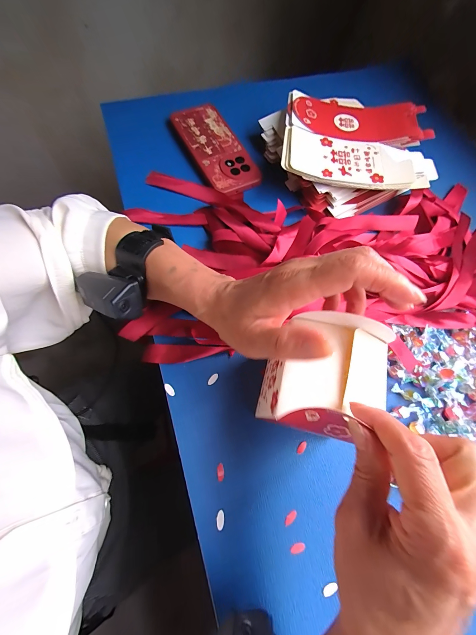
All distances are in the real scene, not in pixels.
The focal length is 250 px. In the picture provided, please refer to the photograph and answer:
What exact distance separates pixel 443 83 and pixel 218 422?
0.734 meters

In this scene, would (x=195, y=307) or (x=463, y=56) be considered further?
(x=463, y=56)

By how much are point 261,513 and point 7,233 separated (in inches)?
13.09

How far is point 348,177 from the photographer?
1.074ft

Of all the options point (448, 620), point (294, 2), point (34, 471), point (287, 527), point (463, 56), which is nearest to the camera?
point (448, 620)

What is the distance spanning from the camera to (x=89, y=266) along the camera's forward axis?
0.252 meters

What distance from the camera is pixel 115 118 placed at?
0.417 meters

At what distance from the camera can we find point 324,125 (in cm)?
36.0

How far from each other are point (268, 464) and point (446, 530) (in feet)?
0.508

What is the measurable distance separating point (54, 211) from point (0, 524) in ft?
0.817

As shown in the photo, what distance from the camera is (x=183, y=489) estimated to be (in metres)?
0.542

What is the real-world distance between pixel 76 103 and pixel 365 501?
0.808 m

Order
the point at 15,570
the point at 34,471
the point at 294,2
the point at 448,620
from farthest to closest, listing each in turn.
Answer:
the point at 294,2, the point at 34,471, the point at 15,570, the point at 448,620

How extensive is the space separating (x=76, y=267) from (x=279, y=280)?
21.0 cm

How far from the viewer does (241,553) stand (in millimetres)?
211

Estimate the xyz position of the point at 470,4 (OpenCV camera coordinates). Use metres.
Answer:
(0.390, -0.526, 0.423)

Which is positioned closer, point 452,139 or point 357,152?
point 357,152

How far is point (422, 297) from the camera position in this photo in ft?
0.448

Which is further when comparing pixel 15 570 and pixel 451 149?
pixel 451 149

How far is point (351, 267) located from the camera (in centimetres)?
13.4

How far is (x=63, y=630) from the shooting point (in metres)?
0.177

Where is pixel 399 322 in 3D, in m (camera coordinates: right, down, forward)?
(0.191, 0.006, 0.298)

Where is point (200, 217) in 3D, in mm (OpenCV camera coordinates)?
(-50, -131, 330)
